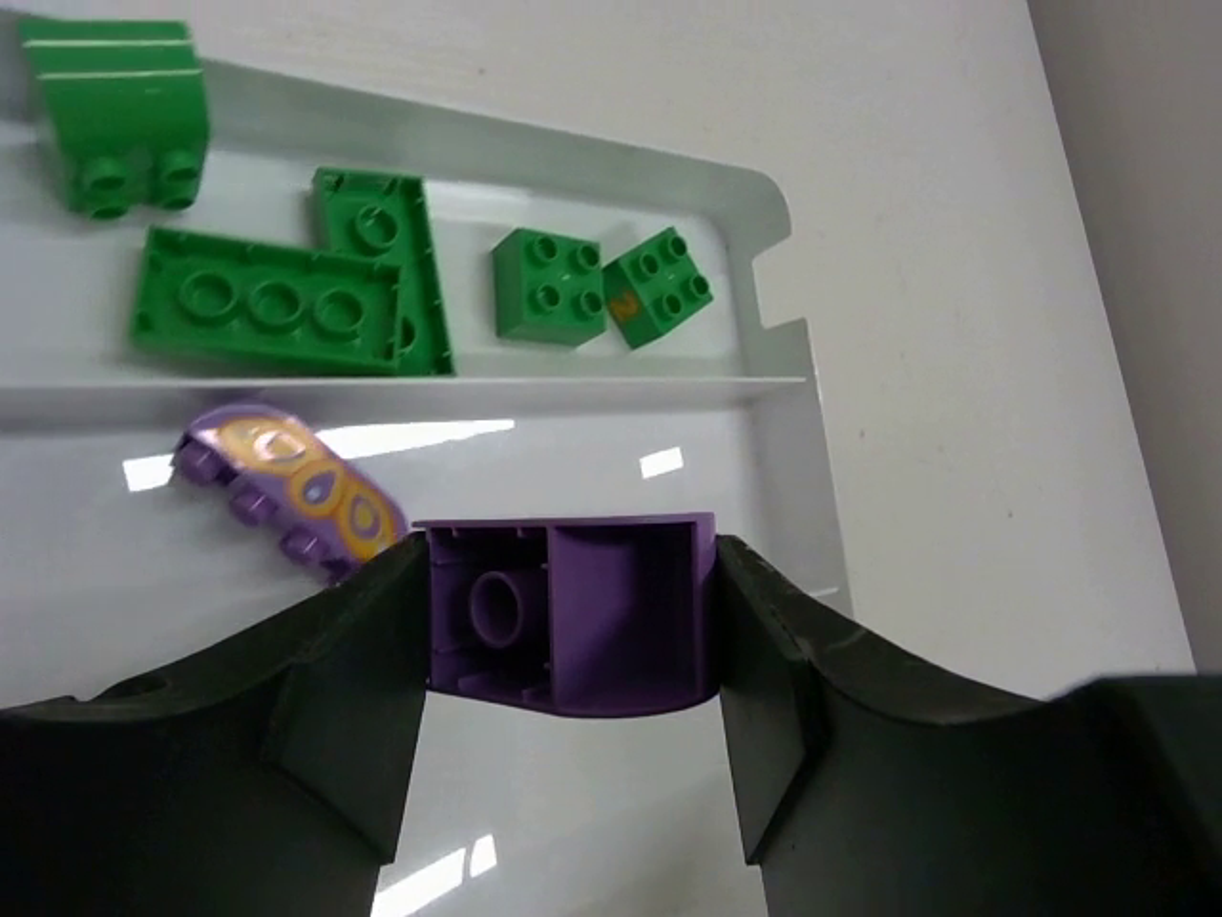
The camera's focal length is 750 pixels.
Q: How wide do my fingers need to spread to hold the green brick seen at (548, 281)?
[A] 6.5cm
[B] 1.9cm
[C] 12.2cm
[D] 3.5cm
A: [D] 3.5cm
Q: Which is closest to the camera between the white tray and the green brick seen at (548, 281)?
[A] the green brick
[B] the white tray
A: [B] the white tray
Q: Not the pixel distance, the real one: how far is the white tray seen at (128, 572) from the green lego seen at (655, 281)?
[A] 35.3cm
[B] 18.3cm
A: [B] 18.3cm
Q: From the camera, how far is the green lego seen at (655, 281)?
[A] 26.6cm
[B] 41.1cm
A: [A] 26.6cm
